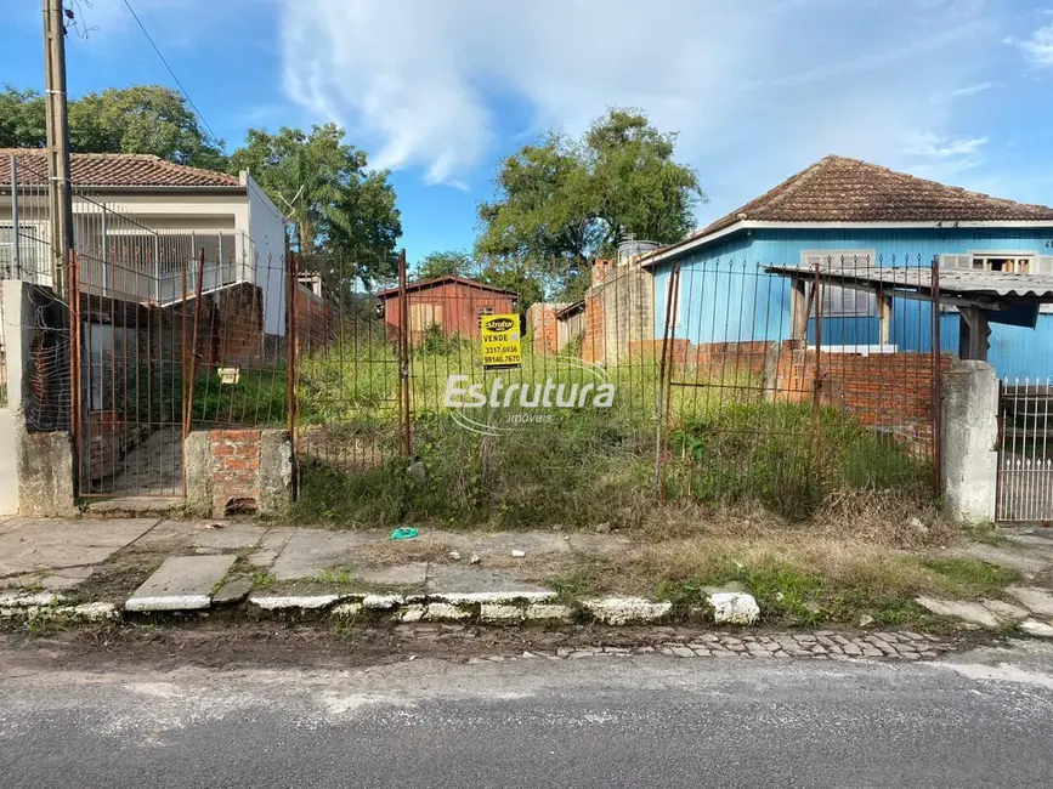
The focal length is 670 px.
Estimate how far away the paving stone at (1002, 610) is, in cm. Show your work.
Endpoints: (981, 602), (1028, 616)
Actual size ≈ 33.0 cm
Apparent size = √((1028 - 981)² + (616 - 602)²) = 49 px
Depth = focal length × actual size / apparent size = 670 × 33.0 / 49 = 451.2 cm
